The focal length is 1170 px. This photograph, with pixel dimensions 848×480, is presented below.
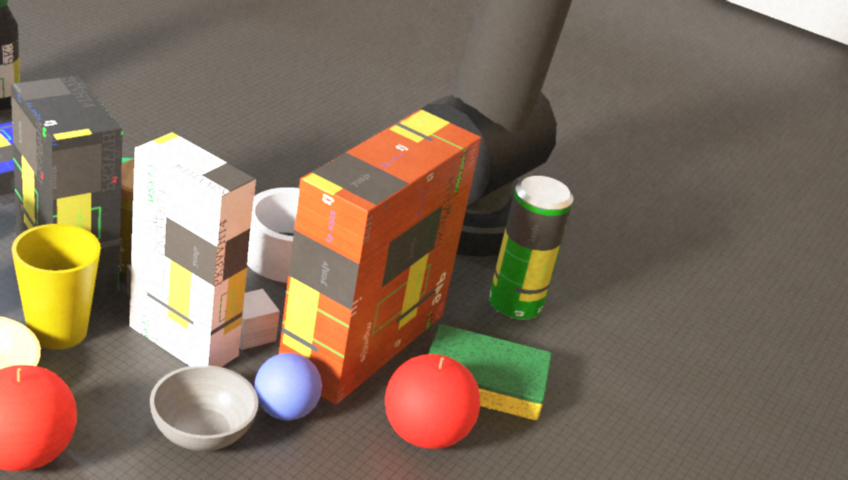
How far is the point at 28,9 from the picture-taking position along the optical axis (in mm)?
1482

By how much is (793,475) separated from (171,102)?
0.786 m

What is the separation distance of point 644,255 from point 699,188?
0.185 meters

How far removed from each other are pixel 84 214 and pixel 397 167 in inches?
10.74

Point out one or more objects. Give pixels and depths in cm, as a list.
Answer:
- box [189,250]: 92.4 cm
- sponge [498,369]: 100.8 cm

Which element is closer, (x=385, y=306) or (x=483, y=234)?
(x=385, y=306)

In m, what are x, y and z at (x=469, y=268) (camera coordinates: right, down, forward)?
(0.046, 0.029, 1.170)

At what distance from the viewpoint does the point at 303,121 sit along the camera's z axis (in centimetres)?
136.1

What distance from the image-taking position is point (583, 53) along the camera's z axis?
165.4cm

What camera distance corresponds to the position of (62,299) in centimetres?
93.9

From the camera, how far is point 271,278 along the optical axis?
1.101 meters

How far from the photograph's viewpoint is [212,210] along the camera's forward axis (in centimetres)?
88.9

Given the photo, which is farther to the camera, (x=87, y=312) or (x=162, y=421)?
(x=87, y=312)

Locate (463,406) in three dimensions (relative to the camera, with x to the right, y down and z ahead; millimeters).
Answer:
(31, 130, 915)

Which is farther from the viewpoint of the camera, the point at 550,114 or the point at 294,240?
the point at 550,114

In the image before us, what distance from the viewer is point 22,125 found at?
3.229ft

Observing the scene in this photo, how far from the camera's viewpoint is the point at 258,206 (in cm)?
112.4

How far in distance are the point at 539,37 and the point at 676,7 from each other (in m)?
0.860
